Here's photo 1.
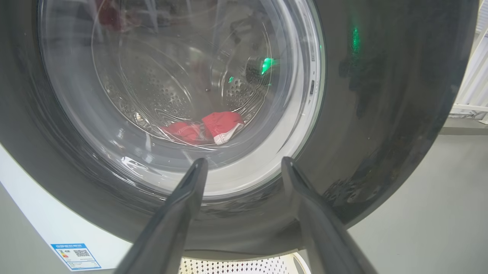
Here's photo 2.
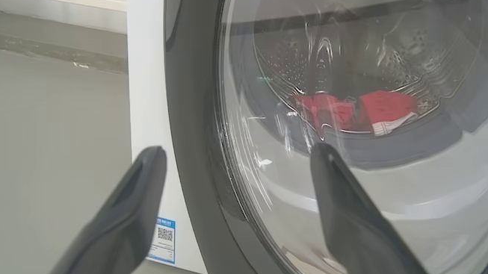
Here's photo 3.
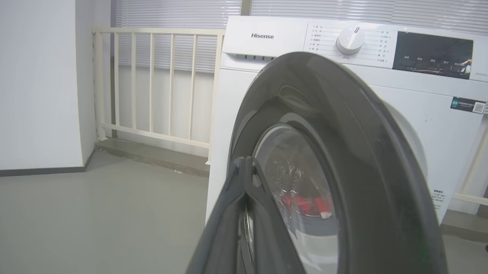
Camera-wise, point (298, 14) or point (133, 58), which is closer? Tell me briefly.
Point (298, 14) is nearer.

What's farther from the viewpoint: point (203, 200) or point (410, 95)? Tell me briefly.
Farther: point (203, 200)

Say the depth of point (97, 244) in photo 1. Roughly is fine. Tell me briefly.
It's roughly 0.38 m from the lens.

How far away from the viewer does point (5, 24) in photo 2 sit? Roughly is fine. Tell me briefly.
The depth is 1.38 m.

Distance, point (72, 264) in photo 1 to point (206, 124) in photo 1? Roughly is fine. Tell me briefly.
Around 0.45 m, point to point.

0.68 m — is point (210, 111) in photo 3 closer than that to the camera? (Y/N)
N

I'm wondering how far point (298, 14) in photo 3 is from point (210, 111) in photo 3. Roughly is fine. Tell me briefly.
~0.86 m

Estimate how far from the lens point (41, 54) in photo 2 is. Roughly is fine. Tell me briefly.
Somewhere near 1.35 m.

